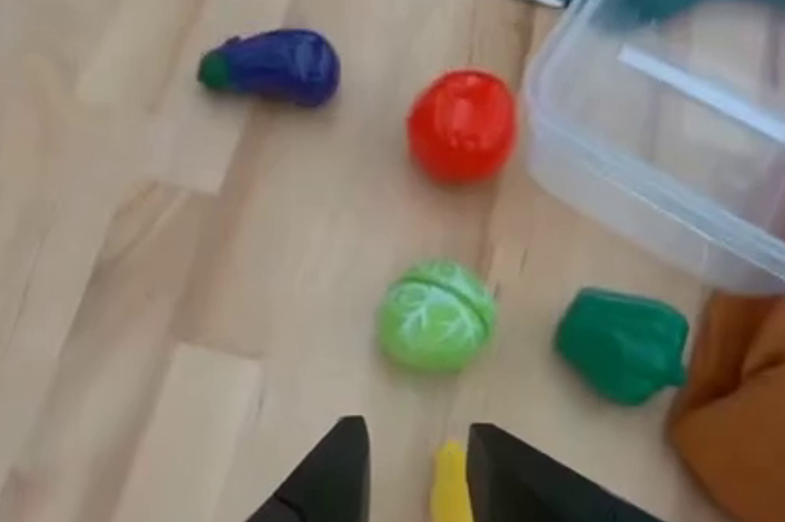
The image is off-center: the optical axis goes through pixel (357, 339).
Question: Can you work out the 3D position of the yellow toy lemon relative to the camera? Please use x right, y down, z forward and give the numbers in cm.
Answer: [4.0, 6.2, 25.1]

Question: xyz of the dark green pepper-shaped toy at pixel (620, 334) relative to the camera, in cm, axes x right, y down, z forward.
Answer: [11.6, -0.4, 26.9]

